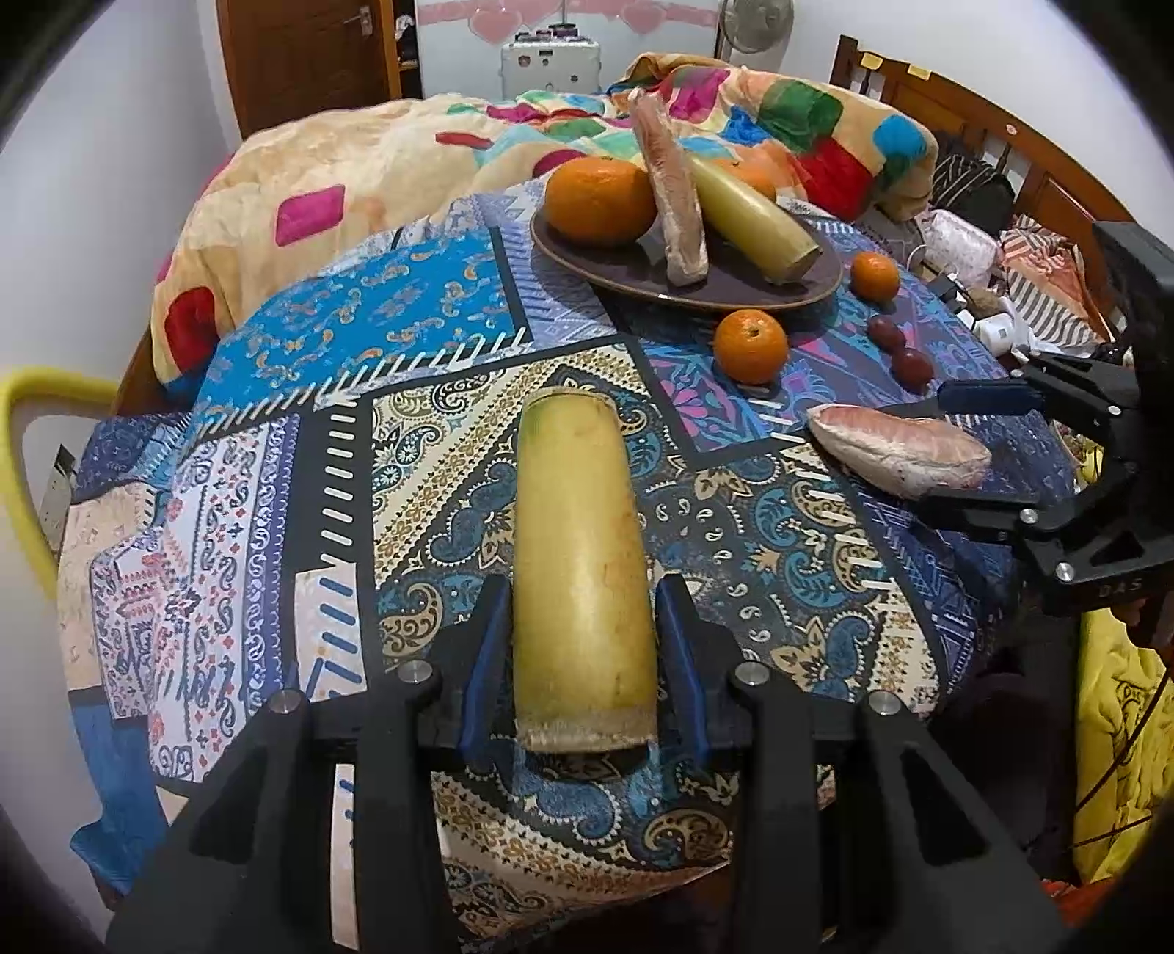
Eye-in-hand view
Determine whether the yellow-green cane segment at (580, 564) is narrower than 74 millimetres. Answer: yep
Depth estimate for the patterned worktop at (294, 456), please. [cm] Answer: ~17 centimetres
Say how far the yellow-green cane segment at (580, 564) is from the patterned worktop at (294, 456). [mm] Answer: ~148 millimetres
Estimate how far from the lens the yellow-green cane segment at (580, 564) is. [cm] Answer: ~10 centimetres
